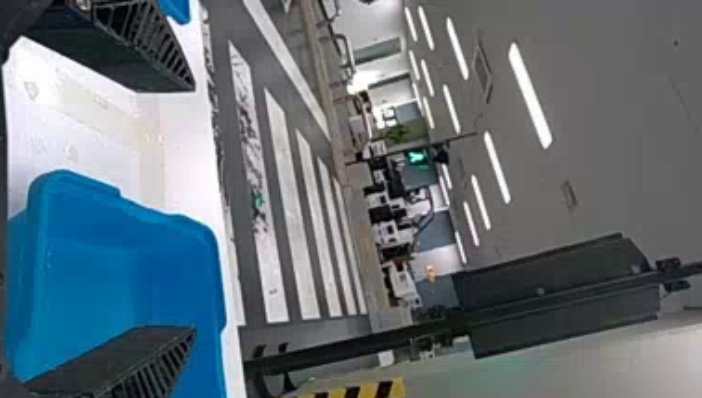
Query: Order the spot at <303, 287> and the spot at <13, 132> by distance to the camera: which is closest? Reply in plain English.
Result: Depth-wise, of the spot at <303, 287> and the spot at <13, 132>, the nearer is the spot at <13, 132>.
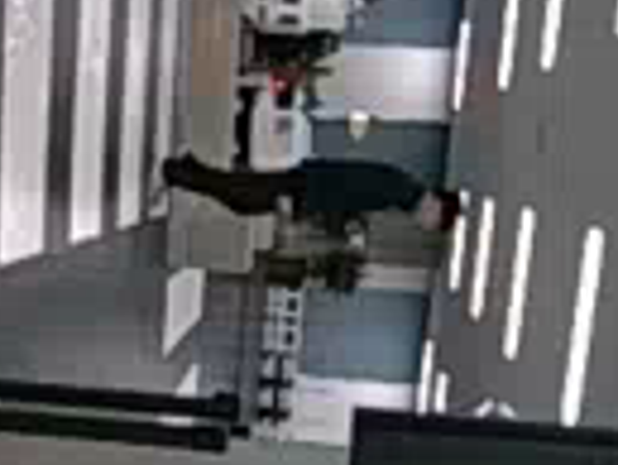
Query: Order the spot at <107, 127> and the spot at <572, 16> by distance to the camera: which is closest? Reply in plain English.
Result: Depth-wise, of the spot at <107, 127> and the spot at <572, 16>, the nearer is the spot at <107, 127>.
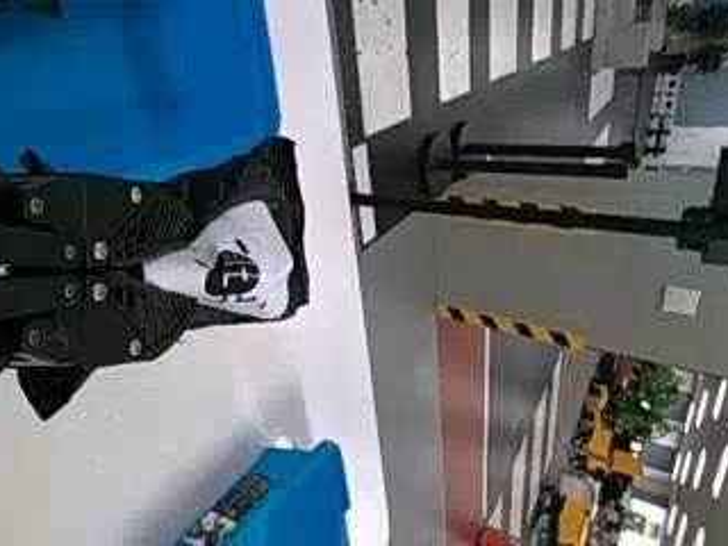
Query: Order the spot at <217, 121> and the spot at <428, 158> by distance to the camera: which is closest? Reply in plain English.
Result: Depth-wise, of the spot at <217, 121> and the spot at <428, 158>, the nearer is the spot at <217, 121>.
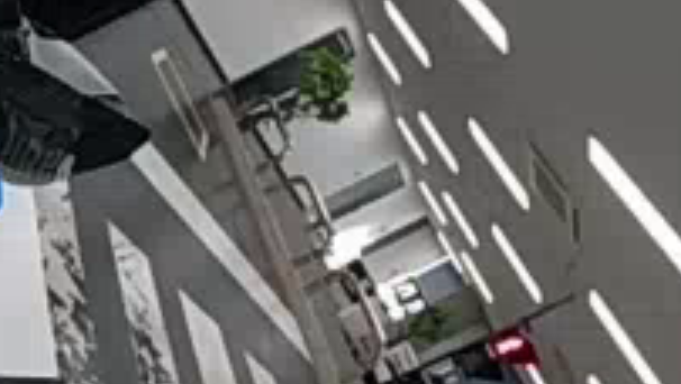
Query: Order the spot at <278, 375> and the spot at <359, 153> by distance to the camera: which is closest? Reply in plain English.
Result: Depth-wise, of the spot at <278, 375> and the spot at <359, 153>, the nearer is the spot at <278, 375>.
